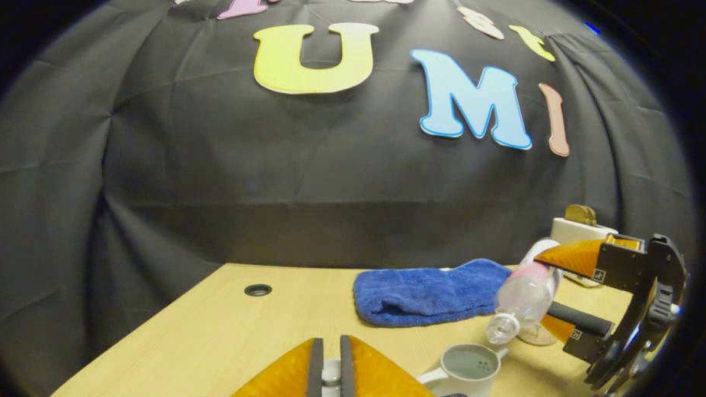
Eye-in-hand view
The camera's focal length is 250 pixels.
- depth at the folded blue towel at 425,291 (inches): 16
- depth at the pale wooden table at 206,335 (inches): 10
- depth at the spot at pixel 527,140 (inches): 24
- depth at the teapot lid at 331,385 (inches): 3
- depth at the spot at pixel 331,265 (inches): 24
